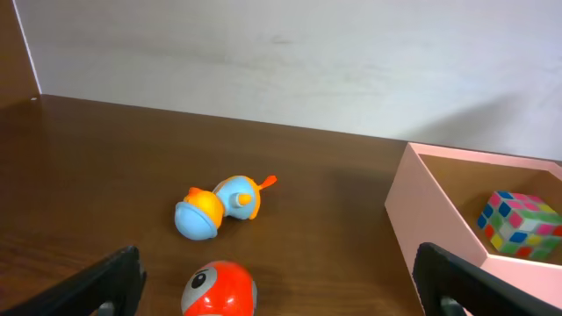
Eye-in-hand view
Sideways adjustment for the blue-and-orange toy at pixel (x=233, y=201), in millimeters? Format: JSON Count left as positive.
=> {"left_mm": 55}
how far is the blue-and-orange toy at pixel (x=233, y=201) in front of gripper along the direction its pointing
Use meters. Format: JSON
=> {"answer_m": 0.203}
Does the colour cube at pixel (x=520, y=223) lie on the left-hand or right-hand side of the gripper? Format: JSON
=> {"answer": "right"}
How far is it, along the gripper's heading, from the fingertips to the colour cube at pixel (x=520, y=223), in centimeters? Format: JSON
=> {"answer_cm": 18.7}
